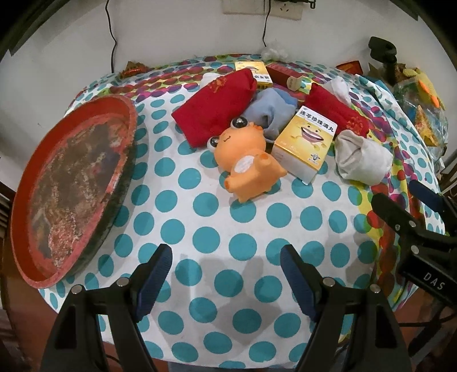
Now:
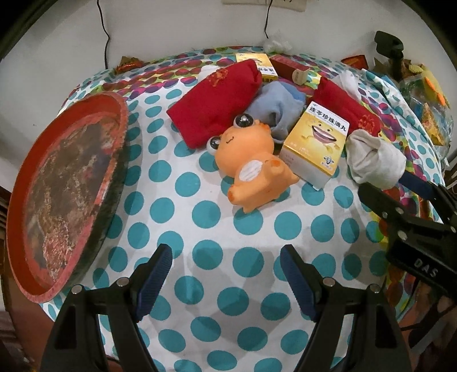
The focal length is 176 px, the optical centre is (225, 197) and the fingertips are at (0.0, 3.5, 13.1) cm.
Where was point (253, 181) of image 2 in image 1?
[246, 172]
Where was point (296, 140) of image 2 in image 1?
[286, 139]
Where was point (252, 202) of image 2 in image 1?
[245, 191]
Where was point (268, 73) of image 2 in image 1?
[264, 80]
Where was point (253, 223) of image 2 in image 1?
[247, 212]
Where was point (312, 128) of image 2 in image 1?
[301, 129]
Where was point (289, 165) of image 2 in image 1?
[279, 161]
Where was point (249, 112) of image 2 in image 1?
[244, 115]
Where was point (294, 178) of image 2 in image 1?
[282, 171]
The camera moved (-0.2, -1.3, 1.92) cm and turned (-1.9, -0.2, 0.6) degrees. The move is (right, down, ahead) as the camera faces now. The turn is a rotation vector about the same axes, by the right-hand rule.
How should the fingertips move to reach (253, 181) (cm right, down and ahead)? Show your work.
In image 1: (246, 172)
Lens distortion: small
With the camera's turn undone = (246, 172) rotated by (1.9, 0.2, -0.6) degrees = (246, 166)
Disparity in y = 166 − 181 = -15 px
Pixels from centre = 166 − 197 = -31 px
Depth = (focal length × move down − pixels from centre × move ahead) / disparity = (176 × (-1.3) − (-31) × 1.92) / (-15) = (-228.8 − (-59.52)) / (-15) = -169.28 / (-15) = 11.3 cm
Right of the camera = (x − centre x) × depth / focal length = (253 − 225) × 11.3 / 176 = 1.8 cm
Down from the camera = (y − centre y) × depth / focal length = (181 − 197) × 11.3 / 176 = -1.0 cm
From the fingertips = (right, down, depth) − fingertips = (1.8, -1.0, 11.3) − (0.0, 3.5, 13.1) = (1.8, -4.5, -1.8) cm
Would the fingertips close on that exact spot? no
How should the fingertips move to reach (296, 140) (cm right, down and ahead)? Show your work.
In image 1: (286, 139)
Lens distortion: small
With the camera's turn undone = (286, 139) rotated by (1.9, 0.2, -0.6) degrees = (287, 132)
Disparity in x = 287 − 296 = -9 px, too small to triangulate
Depth by eye ≈ 13.8 cm
Right of the camera ≈ 6.2 cm
Down from the camera ≈ -5.0 cm
From the fingertips = (right, down, depth) − fingertips = (6.2, -5.0, 13.8) − (0.0, 3.5, 13.1) = (6.2, -8.5, 0.7) cm
Would the fingertips close on that exact spot? no
